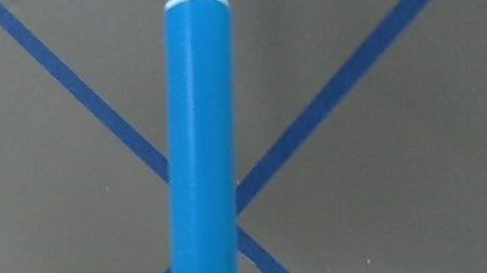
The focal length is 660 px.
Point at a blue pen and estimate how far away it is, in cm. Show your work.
Position in the image: (200, 50)
Edges: (172, 260), (235, 259)
Size in pixels = sqrt((235 - 172)^2 + (260 - 259)^2) = 63 px
Physical size ≈ 1.9 cm
Distance from the camera = focal length * physical size / size in pixels = 660 * 1.9 / 63 = 19.9 cm
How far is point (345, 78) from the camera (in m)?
0.30
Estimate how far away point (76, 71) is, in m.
0.36
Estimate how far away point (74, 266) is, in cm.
38.4
